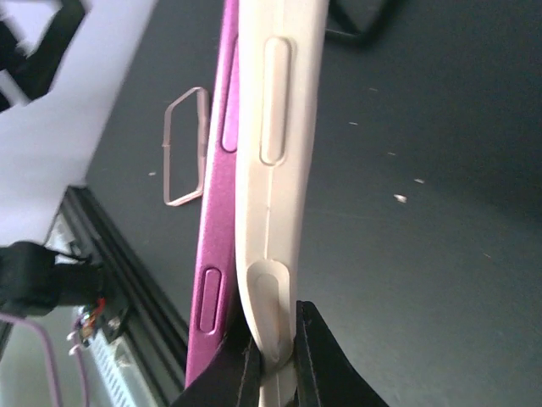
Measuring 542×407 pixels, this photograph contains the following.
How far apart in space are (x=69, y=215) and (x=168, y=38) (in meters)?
0.400

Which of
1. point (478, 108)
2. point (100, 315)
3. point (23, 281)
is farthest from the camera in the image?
point (100, 315)

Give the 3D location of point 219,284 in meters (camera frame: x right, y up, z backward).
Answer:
(-0.010, -0.017, -0.070)

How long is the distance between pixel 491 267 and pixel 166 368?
13.50 inches

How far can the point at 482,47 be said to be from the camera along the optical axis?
0.229 metres

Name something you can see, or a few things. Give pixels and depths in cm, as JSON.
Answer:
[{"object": "cream silicone phone case", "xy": [272, 170], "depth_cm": 5.5}, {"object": "magenta metal-edged phone", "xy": [215, 211], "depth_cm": 6.9}]

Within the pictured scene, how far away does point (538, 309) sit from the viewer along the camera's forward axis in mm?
183

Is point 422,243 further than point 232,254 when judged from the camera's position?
Yes

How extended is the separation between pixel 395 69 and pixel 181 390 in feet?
1.233

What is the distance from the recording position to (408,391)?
0.707ft

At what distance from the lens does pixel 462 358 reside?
0.200 m

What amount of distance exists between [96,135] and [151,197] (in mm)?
334

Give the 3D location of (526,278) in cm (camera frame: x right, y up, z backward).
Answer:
(14.9, -4.3, -18.9)

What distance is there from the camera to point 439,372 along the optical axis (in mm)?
206

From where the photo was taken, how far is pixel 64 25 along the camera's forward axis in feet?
0.533

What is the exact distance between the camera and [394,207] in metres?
0.247

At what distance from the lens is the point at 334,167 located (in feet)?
0.946

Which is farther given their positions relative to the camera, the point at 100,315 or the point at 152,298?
the point at 100,315
